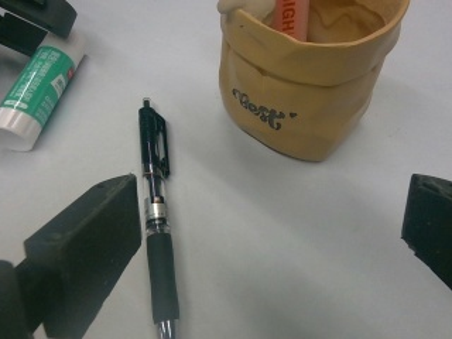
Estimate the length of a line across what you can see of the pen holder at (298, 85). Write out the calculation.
True span: about 7.7 cm
Edge pixels: (219, 80), (376, 80)
Span in the image = 376 - 219 = 157 px
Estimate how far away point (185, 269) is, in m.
0.14
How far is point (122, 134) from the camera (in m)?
0.19
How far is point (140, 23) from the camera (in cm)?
26.0
